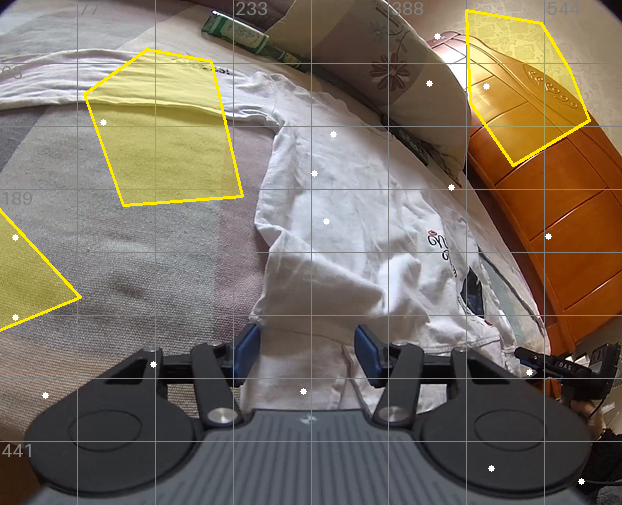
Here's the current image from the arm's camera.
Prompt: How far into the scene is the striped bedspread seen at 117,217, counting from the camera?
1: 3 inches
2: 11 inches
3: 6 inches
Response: 3: 6 inches

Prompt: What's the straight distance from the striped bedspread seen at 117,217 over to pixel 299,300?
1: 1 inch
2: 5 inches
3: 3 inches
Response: 2: 5 inches

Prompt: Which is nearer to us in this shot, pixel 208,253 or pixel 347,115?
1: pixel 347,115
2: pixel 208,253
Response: 2: pixel 208,253

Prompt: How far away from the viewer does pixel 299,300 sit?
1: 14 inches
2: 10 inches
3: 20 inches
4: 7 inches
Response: 4: 7 inches

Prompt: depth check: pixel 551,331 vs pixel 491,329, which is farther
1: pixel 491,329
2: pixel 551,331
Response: 2: pixel 551,331

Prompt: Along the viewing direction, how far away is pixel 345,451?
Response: 2 inches

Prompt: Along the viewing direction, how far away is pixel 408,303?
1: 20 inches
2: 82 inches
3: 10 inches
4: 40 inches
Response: 3: 10 inches

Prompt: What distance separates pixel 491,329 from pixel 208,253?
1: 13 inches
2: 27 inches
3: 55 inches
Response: 1: 13 inches

